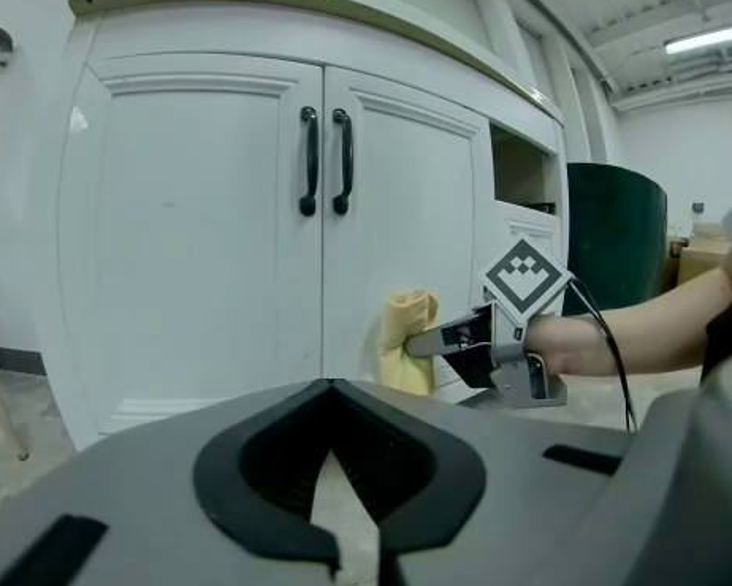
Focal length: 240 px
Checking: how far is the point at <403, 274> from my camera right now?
~12.2 inches
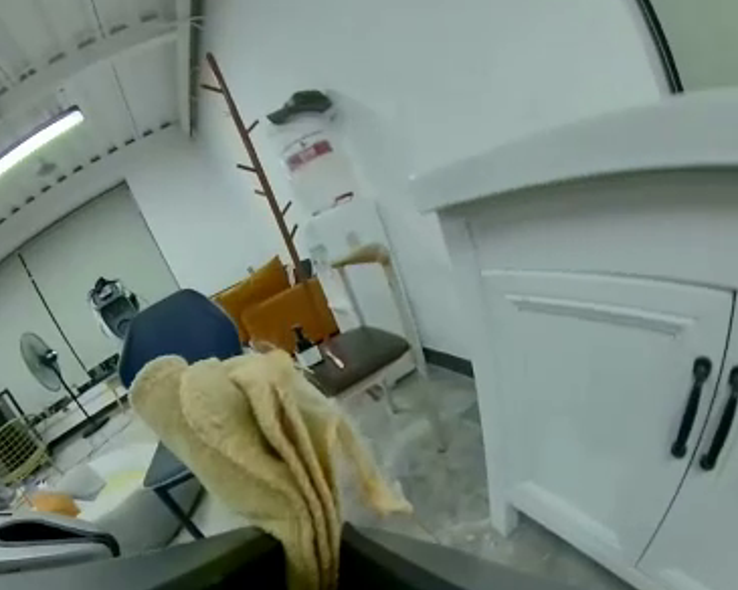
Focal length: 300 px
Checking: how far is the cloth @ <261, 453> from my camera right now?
~3.1 inches
